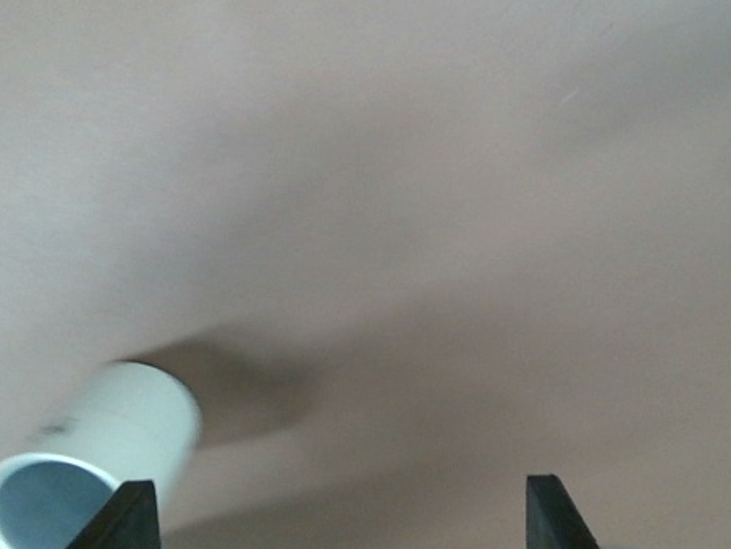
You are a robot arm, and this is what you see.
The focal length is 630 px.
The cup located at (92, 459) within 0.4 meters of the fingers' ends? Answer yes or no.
yes

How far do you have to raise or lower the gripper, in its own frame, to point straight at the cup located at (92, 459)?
down 0.055 meters

